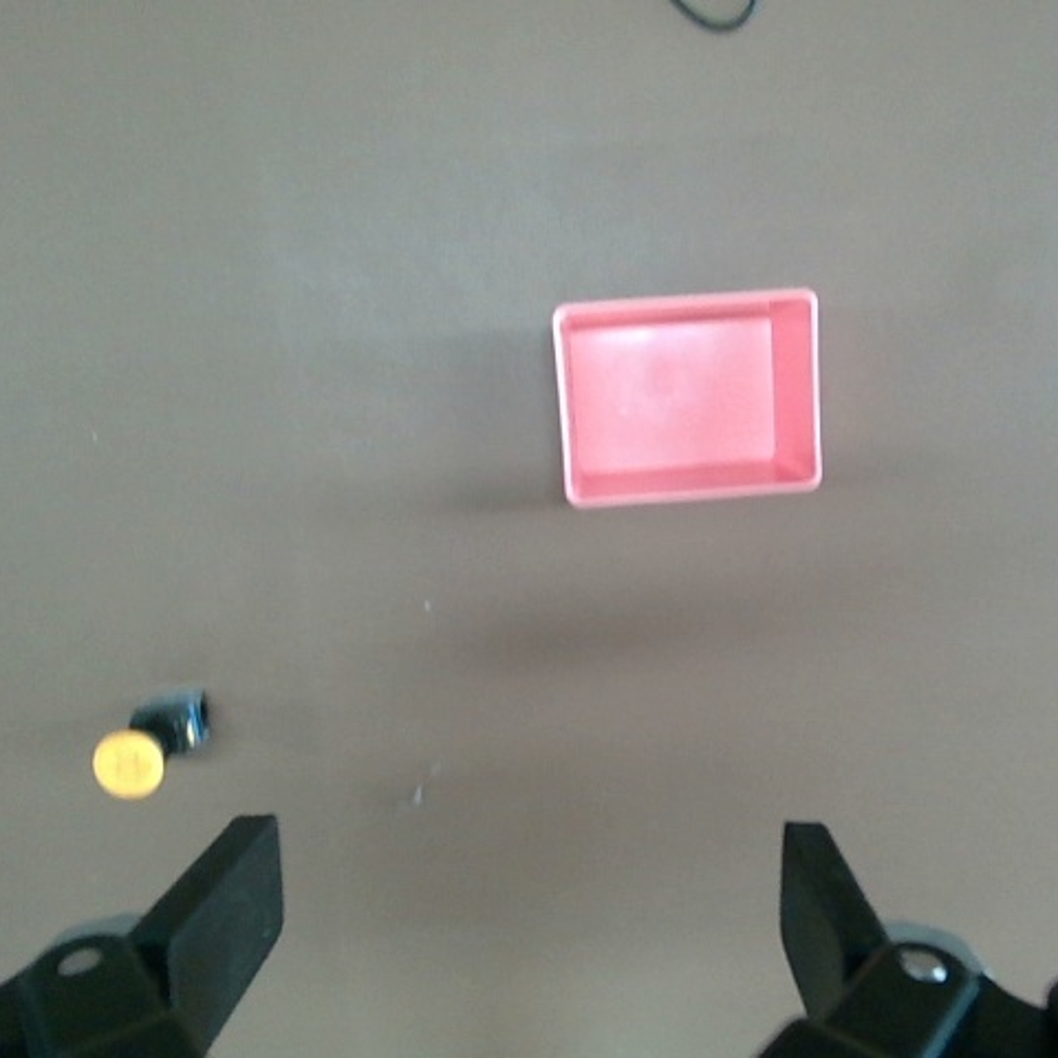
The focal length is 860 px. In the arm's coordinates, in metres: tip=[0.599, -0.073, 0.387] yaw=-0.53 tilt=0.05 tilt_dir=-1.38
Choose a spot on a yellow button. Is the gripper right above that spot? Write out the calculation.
Yellow button: at (128, 761)
Going straight down, the gripper lands at: (551, 530)
Gap right in the image ≈ -0.241 m
Gap up in the image ≈ -0.115 m
Image right, in the arm's axes = (cos(yaw), sin(yaw)) = (cos(-0.53), sin(-0.53)) = (0.863, -0.506)
Image up, in the arm's axes = (-sin(yaw), cos(yaw)) = (0.506, 0.863)
Move = gap right × image right + gap up × image up = -0.241 × (0.863, -0.506) + (-0.115) × (0.506, 0.863) = (-0.266, 0.023) m
Target = tip + move = (0.599, -0.073) + (-0.266, 0.023) = (0.333, -0.050) m
Length of the move = √((-0.266)² + 0.023²) = 0.267 m
Lined up (within 0.02 m)? 0.267 ≥ 0.02, so no
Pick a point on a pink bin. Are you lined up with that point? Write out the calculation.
Pink bin: at (691, 402)
Going straight down, the gripper lands at: (551, 530)
Gap right in the image ≈ 0.089 m
Gap up in the image ≈ 0.081 m
Image right, in the arm's axes = (cos(yaw), sin(yaw)) = (cos(-0.53), sin(-0.53)) = (0.863, -0.506)
Image up, in the arm's axes = (-sin(yaw), cos(yaw)) = (0.506, 0.863)
Move = gap right × image right + gap up × image up = 0.089 × (0.863, -0.506) + 0.081 × (0.506, 0.863) = (0.118, 0.025) m
Target = tip + move = (0.599, -0.073) + (0.118, 0.025) = (0.717, -0.048) m
Length of the move = √(0.118² + 0.025²) = 0.121 m
Lined up (within 0.02 m)? 0.121 ≥ 0.02, so no
